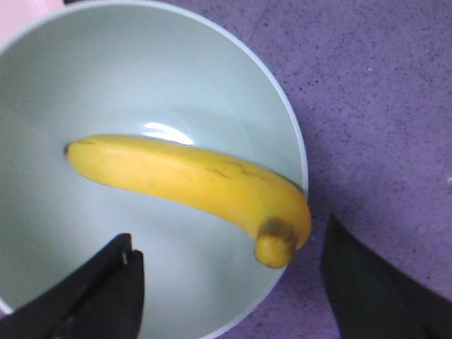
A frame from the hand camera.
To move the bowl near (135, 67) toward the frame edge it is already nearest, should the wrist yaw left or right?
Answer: right
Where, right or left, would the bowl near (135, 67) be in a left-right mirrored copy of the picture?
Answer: right
